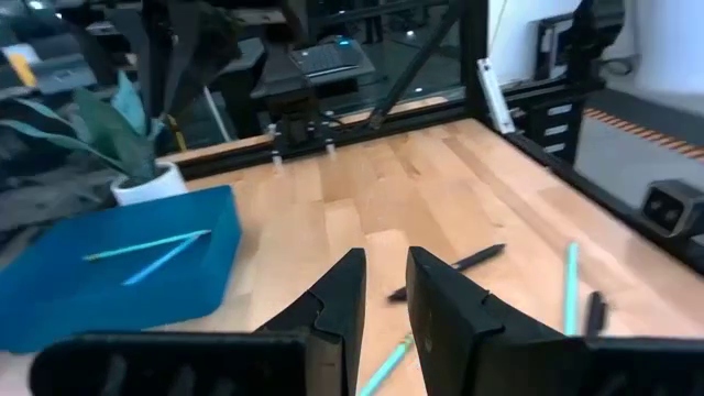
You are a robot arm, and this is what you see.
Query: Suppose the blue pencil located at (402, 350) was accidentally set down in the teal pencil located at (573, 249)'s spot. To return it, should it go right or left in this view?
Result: left
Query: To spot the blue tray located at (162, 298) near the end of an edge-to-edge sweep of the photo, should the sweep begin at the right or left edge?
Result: right
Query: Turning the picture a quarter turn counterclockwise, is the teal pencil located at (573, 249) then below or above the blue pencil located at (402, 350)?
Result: above
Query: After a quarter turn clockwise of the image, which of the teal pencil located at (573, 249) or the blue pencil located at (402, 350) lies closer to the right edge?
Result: the teal pencil
